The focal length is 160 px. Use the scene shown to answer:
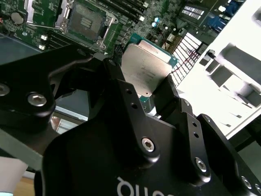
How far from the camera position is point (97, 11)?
0.287 m

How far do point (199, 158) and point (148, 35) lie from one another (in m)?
0.277

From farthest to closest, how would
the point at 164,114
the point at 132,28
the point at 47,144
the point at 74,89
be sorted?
the point at 132,28
the point at 164,114
the point at 74,89
the point at 47,144

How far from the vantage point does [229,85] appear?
390mm

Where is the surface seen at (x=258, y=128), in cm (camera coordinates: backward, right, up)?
(-159.8, 129.3, -31.0)

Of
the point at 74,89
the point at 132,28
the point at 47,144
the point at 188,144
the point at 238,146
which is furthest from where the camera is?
the point at 238,146

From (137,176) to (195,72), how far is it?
16.2 cm

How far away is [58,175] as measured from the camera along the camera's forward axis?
5.2 cm

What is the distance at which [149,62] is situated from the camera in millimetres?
140

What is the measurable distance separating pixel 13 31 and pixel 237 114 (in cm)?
57.7

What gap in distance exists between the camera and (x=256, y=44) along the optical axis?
0.336m

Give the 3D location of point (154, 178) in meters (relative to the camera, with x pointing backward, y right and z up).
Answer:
(-0.065, 0.010, -0.033)

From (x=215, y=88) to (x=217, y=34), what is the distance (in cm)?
26.8

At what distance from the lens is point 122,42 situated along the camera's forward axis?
1.038 feet

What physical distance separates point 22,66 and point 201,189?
0.099m

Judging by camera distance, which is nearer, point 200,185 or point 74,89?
point 200,185

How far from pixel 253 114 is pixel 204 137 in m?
0.449

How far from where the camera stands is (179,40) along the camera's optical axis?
28.6cm

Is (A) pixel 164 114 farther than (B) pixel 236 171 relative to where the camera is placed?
Yes

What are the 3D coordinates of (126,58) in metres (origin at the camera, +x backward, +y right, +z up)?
(-0.138, -0.003, 0.033)

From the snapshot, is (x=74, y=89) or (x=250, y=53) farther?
(x=250, y=53)

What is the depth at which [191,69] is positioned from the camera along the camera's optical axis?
0.628ft

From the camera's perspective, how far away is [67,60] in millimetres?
93
